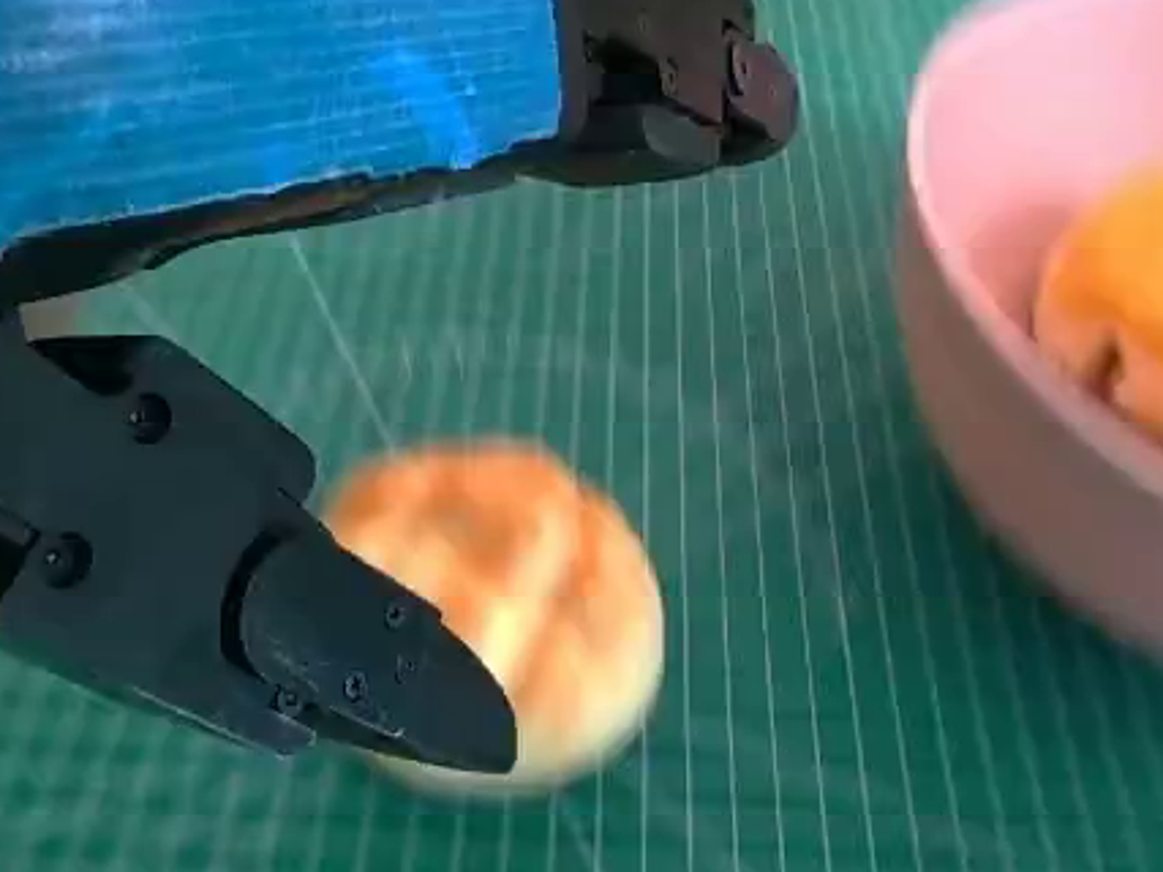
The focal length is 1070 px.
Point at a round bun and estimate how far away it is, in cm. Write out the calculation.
Pixel: (513, 603)
Edge pixels: (471, 442), (536, 788)
Span in pixels = sqrt((536 - 471)**2 + (788 - 442)**2) = 352 px
True span ~ 7.0 cm
Depth = focal length * true span / span in pixels = 1070 * 7.0 / 352 = 21.3 cm
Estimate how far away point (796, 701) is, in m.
0.242
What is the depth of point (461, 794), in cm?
22.3
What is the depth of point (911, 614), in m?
0.259
